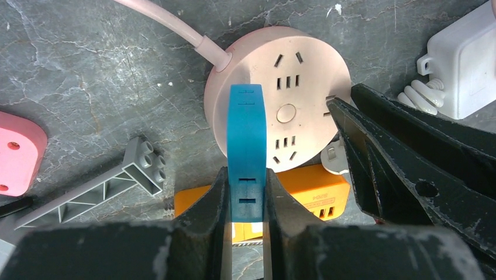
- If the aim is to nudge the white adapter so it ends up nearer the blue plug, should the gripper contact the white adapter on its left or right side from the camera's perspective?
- Right
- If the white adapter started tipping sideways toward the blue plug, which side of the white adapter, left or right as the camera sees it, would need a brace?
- Left
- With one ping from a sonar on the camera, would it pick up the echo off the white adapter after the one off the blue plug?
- Yes
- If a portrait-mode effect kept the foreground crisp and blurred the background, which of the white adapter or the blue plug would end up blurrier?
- The white adapter
